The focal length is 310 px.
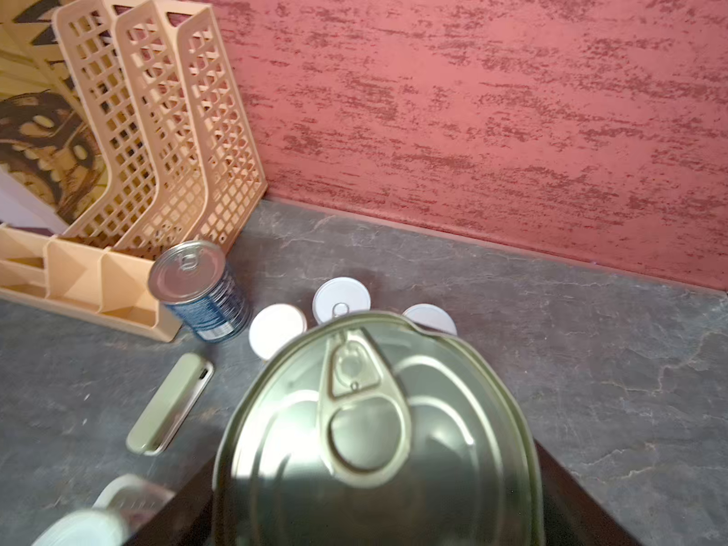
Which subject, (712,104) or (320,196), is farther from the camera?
(320,196)

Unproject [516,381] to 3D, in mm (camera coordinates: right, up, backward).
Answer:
(207, -137, -406)

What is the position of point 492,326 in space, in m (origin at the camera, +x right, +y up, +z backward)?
(0.193, -0.074, -0.449)

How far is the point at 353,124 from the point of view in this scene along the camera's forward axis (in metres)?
0.463

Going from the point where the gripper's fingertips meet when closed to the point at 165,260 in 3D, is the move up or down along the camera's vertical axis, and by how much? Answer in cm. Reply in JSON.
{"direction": "up", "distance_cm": 6.4}

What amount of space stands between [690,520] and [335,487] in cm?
48.9

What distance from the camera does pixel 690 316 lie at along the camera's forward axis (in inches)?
17.82

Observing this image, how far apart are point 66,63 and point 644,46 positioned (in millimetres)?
705

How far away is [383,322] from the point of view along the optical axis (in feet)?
0.264

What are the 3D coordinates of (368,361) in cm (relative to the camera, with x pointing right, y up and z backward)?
(0.1, -2.1, -7.7)

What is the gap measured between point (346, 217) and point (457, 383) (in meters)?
0.512

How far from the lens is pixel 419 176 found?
500 millimetres

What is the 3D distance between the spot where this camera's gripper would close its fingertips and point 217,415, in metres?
0.366

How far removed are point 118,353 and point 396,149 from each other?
18.91 inches

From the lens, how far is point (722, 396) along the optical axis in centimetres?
39.1

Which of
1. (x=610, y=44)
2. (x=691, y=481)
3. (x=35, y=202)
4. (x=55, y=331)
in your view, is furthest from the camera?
(x=55, y=331)

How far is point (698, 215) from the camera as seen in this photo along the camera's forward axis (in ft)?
1.374

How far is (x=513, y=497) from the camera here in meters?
0.068

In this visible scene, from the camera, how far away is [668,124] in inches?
13.69

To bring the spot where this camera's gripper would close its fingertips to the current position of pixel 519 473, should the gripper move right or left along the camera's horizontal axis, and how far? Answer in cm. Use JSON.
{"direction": "right", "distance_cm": 3.1}

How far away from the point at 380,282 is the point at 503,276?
203 mm

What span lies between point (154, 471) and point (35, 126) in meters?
0.426

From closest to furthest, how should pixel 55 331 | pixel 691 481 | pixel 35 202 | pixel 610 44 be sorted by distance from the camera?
pixel 610 44, pixel 691 481, pixel 35 202, pixel 55 331

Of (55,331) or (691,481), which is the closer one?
(691,481)

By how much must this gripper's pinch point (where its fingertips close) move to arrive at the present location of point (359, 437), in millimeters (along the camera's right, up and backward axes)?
(-6, 13, 23)

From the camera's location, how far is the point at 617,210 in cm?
44.9

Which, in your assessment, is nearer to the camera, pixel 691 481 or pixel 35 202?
pixel 691 481
